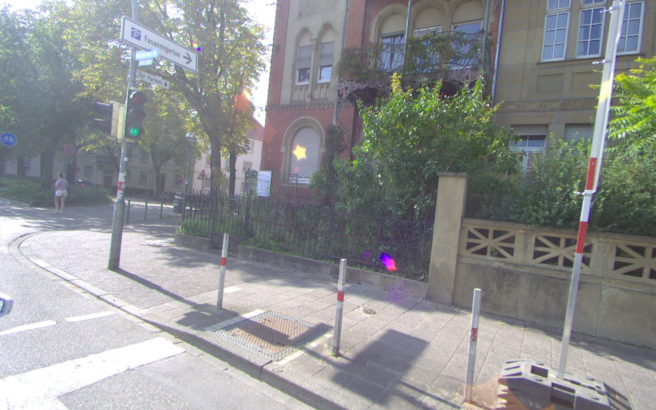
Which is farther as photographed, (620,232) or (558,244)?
(558,244)

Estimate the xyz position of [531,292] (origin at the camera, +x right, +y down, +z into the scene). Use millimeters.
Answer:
(2936, 1098, 4897)

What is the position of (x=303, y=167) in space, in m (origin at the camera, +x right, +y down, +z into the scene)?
(-1.09, -1.89, 14.10)

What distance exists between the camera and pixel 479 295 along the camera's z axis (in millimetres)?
5222

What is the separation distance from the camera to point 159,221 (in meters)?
15.0

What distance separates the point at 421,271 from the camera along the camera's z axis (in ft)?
18.9

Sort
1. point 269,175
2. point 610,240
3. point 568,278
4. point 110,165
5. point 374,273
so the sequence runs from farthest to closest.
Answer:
1. point 110,165
2. point 269,175
3. point 374,273
4. point 568,278
5. point 610,240

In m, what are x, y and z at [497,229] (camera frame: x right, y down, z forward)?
(2.57, 0.23, 5.16)

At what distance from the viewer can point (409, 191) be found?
5.99 meters

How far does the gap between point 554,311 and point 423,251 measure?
7.08ft

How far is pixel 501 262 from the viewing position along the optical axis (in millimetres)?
5141

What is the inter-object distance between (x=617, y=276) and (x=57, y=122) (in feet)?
82.1

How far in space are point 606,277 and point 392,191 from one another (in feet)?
10.9

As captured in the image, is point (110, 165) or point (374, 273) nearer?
point (374, 273)

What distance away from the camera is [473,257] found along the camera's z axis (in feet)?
17.5

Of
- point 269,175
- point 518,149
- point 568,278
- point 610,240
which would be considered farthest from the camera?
point 269,175

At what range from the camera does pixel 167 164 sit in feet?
139

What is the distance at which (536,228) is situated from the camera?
15.8 feet

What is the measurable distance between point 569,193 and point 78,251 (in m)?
9.27

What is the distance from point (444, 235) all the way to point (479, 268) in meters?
0.71

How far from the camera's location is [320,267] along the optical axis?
21.7 feet

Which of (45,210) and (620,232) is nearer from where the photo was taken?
(620,232)

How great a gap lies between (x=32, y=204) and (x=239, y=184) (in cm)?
3247
